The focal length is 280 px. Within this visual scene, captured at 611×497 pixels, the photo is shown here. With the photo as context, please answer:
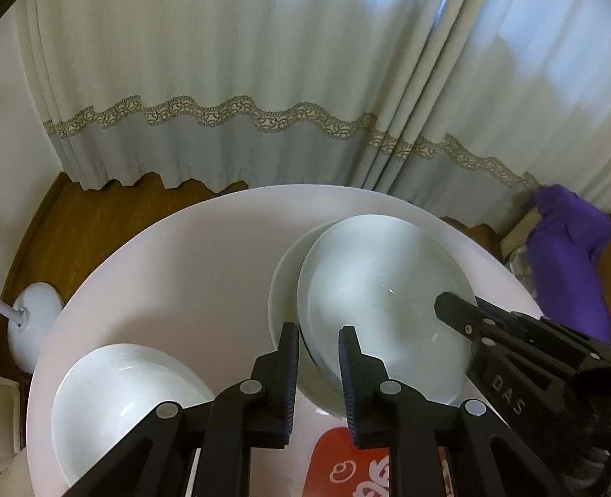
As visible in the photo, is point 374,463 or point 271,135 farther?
point 271,135

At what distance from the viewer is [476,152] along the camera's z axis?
32.35 inches

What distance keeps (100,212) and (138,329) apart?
1.220 m

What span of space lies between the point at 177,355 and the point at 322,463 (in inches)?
5.41

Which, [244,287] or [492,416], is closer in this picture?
[492,416]

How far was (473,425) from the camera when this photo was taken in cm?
5.0

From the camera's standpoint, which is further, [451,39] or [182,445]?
[451,39]

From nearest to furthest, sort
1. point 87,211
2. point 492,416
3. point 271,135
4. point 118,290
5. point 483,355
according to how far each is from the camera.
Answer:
point 492,416, point 483,355, point 118,290, point 271,135, point 87,211

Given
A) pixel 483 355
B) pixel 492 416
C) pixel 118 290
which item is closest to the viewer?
pixel 492 416

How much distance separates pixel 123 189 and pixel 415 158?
1271 mm

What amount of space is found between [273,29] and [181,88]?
1.091 feet

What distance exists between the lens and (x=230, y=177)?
1013 millimetres

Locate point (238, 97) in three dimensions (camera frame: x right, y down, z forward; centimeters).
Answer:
(-20.1, -44.6, 72.6)

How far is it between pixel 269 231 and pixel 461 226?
1234 millimetres

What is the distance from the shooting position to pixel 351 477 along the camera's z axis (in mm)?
156

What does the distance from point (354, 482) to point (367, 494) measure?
0.056ft

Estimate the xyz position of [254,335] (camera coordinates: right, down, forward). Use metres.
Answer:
(-0.040, 0.067, 0.208)

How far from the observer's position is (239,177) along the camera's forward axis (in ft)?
3.328

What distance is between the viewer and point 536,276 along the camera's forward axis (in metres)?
0.813

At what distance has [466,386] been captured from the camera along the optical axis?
114 mm

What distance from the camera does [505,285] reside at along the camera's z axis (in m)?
0.280

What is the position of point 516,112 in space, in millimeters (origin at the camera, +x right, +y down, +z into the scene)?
(680, -454, 633)

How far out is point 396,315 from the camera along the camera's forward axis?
0.514 ft
